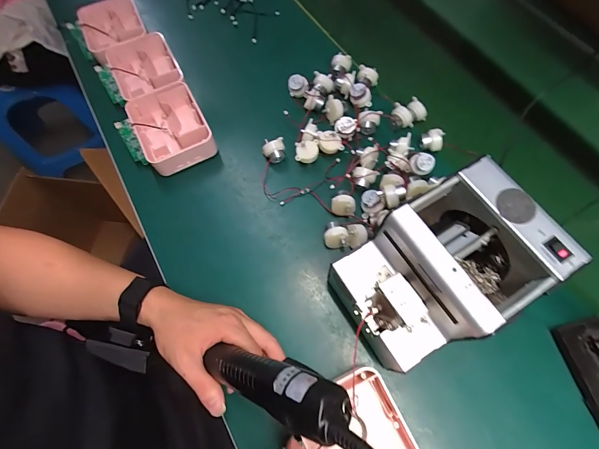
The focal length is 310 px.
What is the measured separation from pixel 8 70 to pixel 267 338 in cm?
105.9

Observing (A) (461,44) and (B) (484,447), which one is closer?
(B) (484,447)

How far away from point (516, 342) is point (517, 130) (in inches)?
12.80

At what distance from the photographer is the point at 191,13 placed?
61.0 centimetres

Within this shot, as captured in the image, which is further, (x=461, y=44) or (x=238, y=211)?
(x=461, y=44)

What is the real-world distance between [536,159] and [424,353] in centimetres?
38.9

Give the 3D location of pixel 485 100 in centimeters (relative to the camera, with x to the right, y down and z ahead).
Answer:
(65.9, -44.0, 109.6)

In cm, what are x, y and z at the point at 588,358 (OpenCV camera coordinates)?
(32.2, 15.0, 34.5)

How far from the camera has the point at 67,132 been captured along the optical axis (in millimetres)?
1404

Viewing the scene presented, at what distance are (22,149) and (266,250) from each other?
3.601 feet

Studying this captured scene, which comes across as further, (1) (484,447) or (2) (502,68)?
(2) (502,68)

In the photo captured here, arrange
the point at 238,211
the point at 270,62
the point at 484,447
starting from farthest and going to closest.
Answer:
the point at 270,62 → the point at 238,211 → the point at 484,447

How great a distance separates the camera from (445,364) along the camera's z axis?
36.3 cm

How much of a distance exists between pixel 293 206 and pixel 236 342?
0.203m

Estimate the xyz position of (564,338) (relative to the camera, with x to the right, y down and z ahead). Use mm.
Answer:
(308, 133, 360)

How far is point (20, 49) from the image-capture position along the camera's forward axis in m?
0.792

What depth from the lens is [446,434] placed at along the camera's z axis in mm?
340

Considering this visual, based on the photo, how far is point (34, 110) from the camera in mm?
1336

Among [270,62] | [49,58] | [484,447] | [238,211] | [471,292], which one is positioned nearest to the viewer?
[471,292]

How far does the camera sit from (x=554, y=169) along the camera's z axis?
0.481m

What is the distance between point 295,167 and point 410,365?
30.3 cm

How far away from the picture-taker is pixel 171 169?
0.459 m

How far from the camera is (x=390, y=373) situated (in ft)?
1.181
